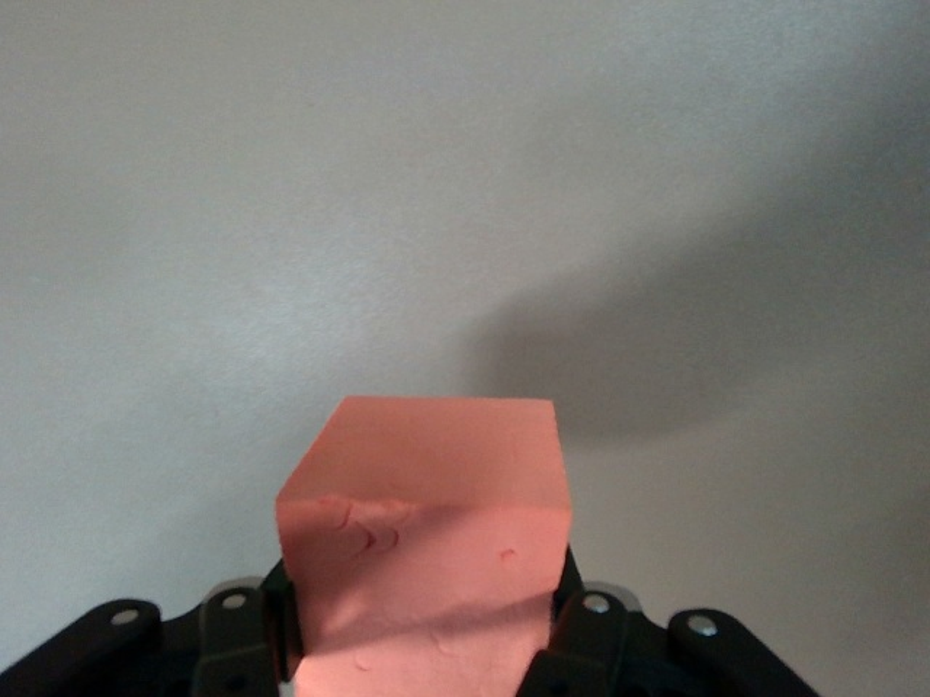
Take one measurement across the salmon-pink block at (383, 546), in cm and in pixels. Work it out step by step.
True span ~ 6.0 cm
Opposite edges: (282, 546), (565, 546)
Span in the image = 565 - 282 = 283 px
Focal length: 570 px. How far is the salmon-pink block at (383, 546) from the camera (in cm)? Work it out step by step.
Distance from the camera = focal length * true span / span in the image = 570 * 6.0 / 283 = 12.1 cm
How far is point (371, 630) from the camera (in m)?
0.127
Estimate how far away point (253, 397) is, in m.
0.253
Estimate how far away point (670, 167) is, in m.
0.210
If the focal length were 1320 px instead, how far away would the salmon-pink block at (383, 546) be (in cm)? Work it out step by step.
Distance from the camera = focal length * true span / span in the image = 1320 * 6.0 / 283 = 28.0 cm
